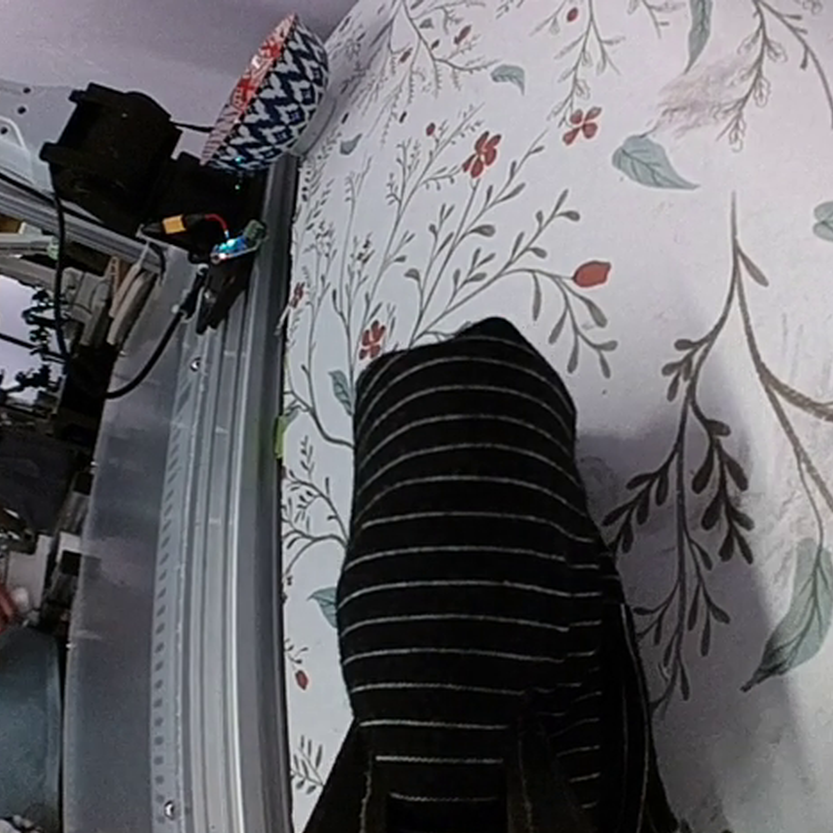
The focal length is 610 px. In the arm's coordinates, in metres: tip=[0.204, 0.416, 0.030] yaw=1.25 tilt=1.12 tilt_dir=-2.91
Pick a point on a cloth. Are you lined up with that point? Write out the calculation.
Cloth: pixel (486, 637)
Where the gripper would land if it went straight down: (448, 735)
Offset right in the image ≈ 0.022 m
Offset up in the image ≈ 0.015 m
Image right, in the arm's axes = (cos(yaw), sin(yaw)) = (cos(1.25), sin(1.25)) = (0.315, 0.949)
Image up, in the arm's axes = (-sin(yaw), cos(yaw)) = (-0.949, 0.315)
Move = offset right × image right + offset up × image up = 0.022 × (0.315, 0.949) + 0.015 × (-0.949, 0.315) = (-0.007, 0.026) m
New position = tip + move = (0.204, 0.416) + (-0.007, 0.026) = (0.197, 0.442) m
Distance to move = √((-0.007)² + 0.026²) = 0.027 m
Lined up (within 0.02 m)? 0.027 ≥ 0.02, so no
